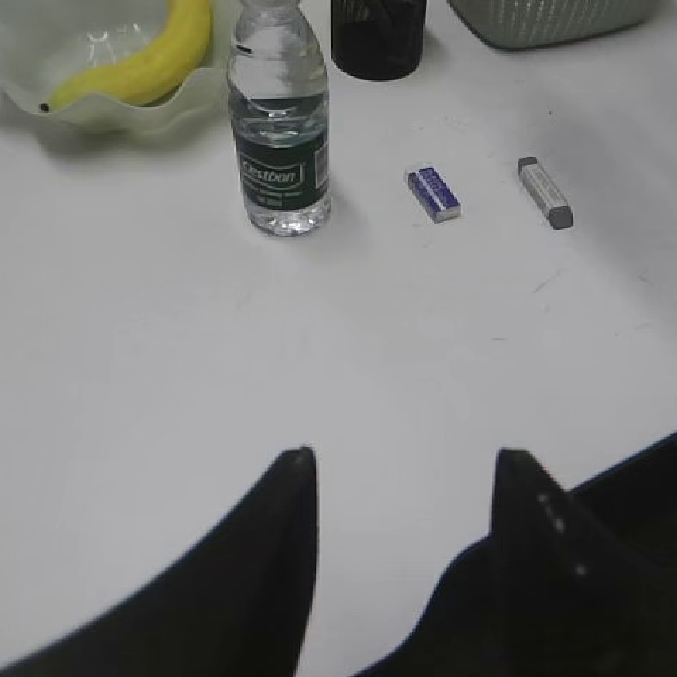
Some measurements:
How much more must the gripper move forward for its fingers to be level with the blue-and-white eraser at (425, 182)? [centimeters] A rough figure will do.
Roughly 39 cm ahead of the tips.
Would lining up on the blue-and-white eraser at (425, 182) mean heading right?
Yes
